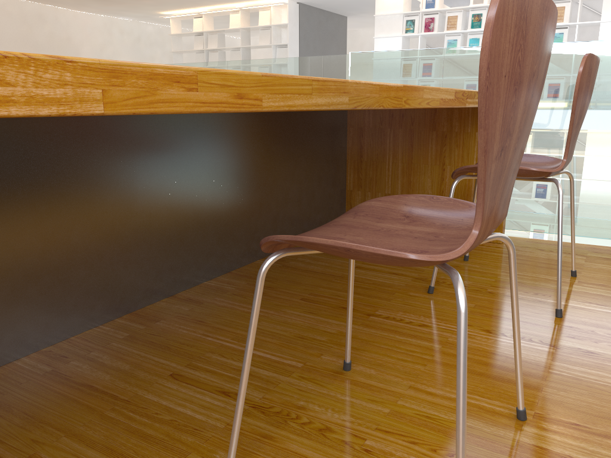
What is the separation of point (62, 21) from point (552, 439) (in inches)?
446

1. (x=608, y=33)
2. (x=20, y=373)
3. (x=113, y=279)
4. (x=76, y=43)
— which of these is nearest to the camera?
(x=20, y=373)

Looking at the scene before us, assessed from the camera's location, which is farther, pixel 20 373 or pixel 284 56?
pixel 284 56

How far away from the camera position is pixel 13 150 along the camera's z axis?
1.14 metres

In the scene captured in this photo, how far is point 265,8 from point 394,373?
9.47m

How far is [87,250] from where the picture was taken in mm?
1330

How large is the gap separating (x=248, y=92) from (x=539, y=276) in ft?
4.79

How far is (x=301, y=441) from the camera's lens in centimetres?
91

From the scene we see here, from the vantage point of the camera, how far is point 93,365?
1.18m

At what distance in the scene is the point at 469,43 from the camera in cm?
776

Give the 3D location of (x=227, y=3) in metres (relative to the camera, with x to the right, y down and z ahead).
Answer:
(-1.41, -4.07, 9.53)

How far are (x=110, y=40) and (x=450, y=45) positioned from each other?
7.08 meters

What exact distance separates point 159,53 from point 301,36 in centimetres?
419

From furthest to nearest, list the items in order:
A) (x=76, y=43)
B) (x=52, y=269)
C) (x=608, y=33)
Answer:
(x=76, y=43) → (x=608, y=33) → (x=52, y=269)

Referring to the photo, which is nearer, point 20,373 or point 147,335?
point 20,373

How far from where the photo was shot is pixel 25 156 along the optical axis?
1.17m

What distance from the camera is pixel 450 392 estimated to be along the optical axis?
107cm

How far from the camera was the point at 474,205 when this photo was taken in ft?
3.01

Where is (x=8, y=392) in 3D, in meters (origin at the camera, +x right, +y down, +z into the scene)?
(-0.60, 0.33, 1.07)

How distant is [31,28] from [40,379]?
10.3 metres

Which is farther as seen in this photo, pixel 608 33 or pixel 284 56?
pixel 284 56

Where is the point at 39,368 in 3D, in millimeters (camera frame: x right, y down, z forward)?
(-585, 308, 1165)

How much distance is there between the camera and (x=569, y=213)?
2.18 m
